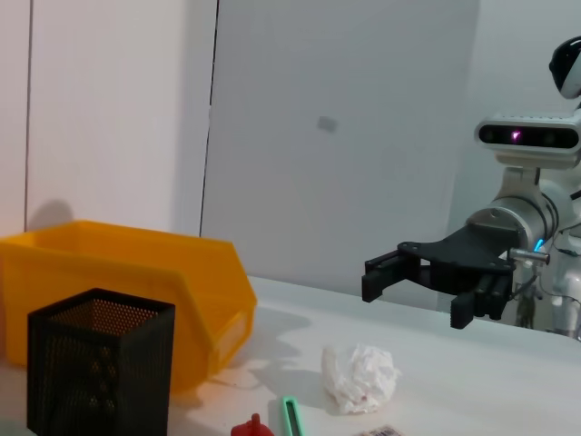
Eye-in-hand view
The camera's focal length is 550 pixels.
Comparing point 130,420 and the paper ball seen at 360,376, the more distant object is the paper ball seen at 360,376.
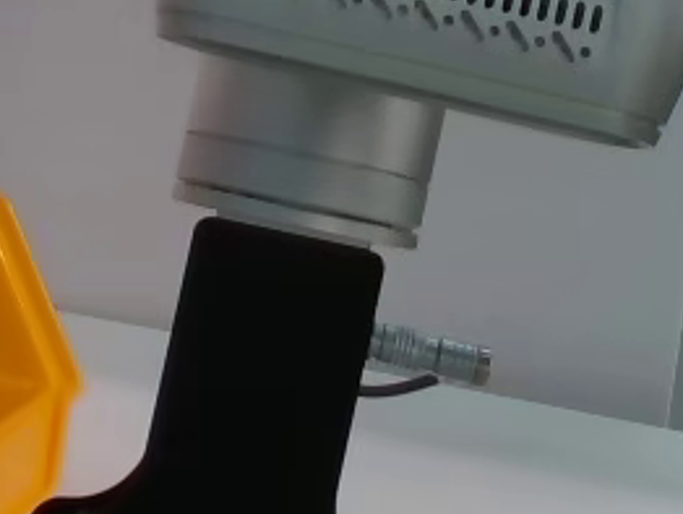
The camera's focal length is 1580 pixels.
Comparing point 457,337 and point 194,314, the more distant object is point 457,337.
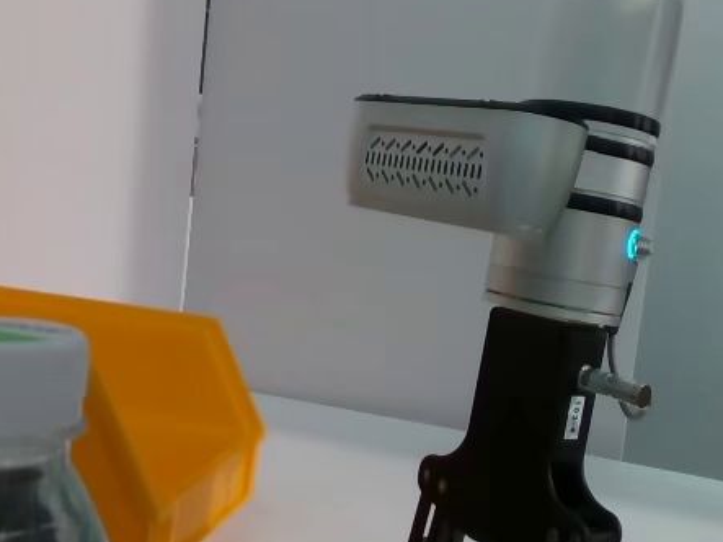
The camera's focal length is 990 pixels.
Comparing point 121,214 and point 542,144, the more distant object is point 121,214.
